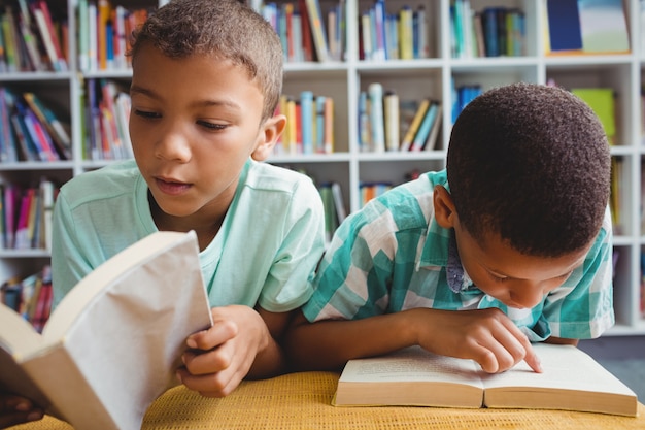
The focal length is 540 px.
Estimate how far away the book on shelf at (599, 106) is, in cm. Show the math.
Edge pixels: (572, 88), (613, 143)
Physical size: about 34.0 cm
Apparent size = sqrt((613 - 572)^2 + (143 - 88)^2) = 69 px
Depth = focal length * physical size / apparent size = 540 * 34.0 / 69 = 266.1 cm
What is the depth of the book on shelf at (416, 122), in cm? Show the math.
Edge pixels: (427, 99), (403, 151)
Physical size: about 28.4 cm
Apparent size = sqrt((427 - 403)^2 + (151 - 99)^2) = 57 px
Depth = focal length * physical size / apparent size = 540 * 28.4 / 57 = 269.1 cm
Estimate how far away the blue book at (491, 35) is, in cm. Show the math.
Edge pixels: (489, 8), (492, 56)
Physical size: about 24.1 cm
Apparent size = sqrt((492 - 489)^2 + (56 - 8)^2) = 48 px
Depth = focal length * physical size / apparent size = 540 * 24.1 / 48 = 271.1 cm
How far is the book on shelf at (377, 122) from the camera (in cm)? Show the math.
Edge pixels: (375, 82), (378, 152)
Physical size: about 33.9 cm
Apparent size = sqrt((378 - 375)^2 + (152 - 82)^2) = 70 px
Depth = focal length * physical size / apparent size = 540 * 33.9 / 70 = 261.5 cm
